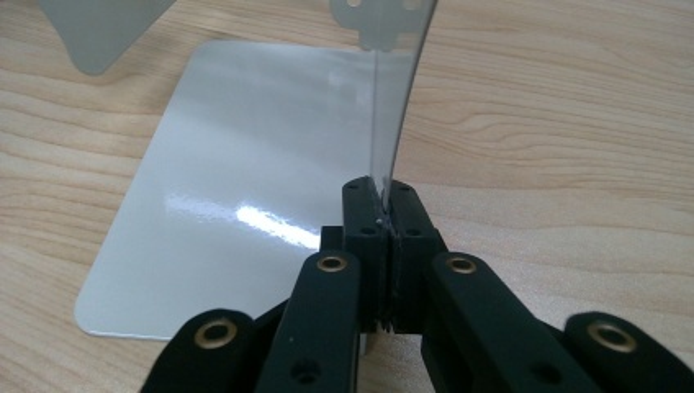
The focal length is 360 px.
How far off is the surface at (x=480, y=195) from whoever took this picture, in m? Number only.
0.129
Which is closer to where the photo was taken from, the surface at (x=311, y=61) or the surface at (x=84, y=203)?
surface at (x=84, y=203)
Depth-wise, which is further back, the surface at (x=652, y=292) or the surface at (x=511, y=108)?
surface at (x=511, y=108)
Not the pixel distance, the real one: how far is the surface at (x=652, y=292) from the surface at (x=84, y=203), in m? Number only.
0.191
Please determine how far apart the surface at (x=311, y=61) and the surface at (x=341, y=146) are. Give it in m. Number only.
0.054
